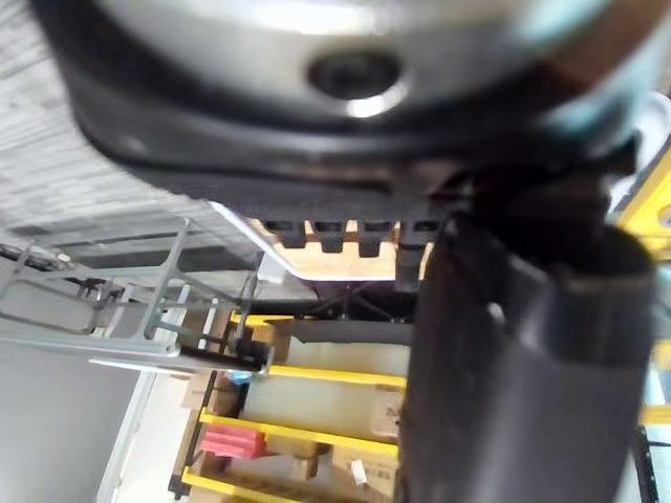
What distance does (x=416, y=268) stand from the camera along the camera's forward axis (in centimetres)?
10.7

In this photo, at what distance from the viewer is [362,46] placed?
41 millimetres

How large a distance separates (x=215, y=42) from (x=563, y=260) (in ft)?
0.179

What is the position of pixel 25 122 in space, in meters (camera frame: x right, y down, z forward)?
(-1.263, -0.584, 1.195)

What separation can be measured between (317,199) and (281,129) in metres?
0.016

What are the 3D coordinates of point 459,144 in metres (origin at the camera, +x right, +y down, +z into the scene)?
(0.017, -0.019, 0.047)

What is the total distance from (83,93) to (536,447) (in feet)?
0.270

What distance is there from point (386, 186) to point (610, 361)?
4.0 cm

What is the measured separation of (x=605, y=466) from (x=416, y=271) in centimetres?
7.1

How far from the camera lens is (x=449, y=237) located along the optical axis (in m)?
0.056

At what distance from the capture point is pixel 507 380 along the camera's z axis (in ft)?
0.151

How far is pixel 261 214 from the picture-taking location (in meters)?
0.071

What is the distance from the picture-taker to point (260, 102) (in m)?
0.045

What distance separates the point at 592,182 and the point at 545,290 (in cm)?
2.2

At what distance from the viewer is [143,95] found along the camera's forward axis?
4.3 cm

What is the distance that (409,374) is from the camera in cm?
7.6

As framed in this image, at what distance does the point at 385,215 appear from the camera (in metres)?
0.067

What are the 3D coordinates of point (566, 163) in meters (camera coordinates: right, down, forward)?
(0.034, -0.017, 0.049)
